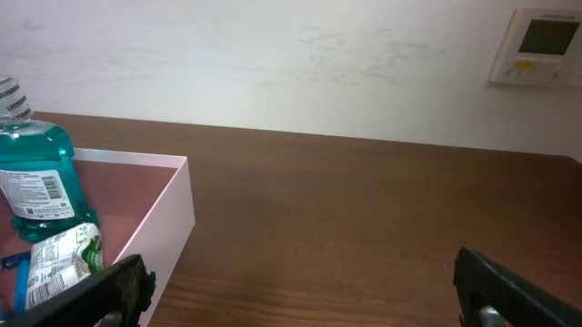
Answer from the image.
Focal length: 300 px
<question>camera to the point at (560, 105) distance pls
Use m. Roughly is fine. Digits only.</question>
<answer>0.57</answer>
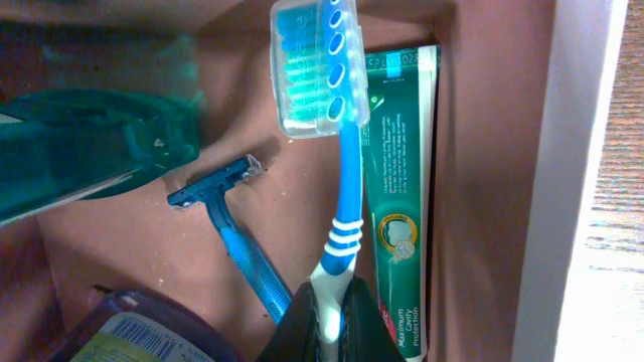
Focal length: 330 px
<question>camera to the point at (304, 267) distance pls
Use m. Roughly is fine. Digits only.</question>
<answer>0.16</answer>
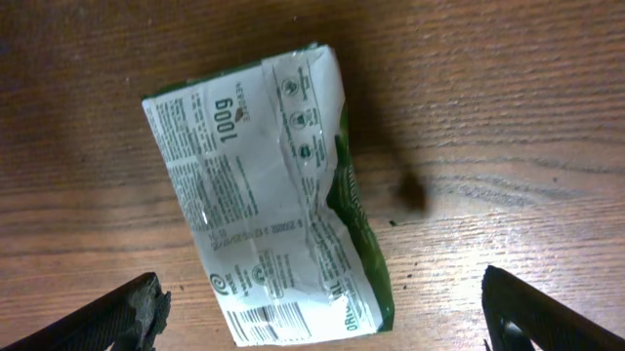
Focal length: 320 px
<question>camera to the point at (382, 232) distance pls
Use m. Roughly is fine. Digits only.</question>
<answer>0.12</answer>
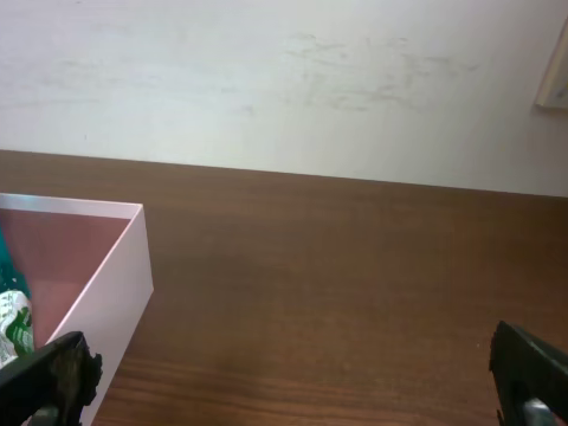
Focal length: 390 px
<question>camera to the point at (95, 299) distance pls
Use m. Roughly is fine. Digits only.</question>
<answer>0.24</answer>
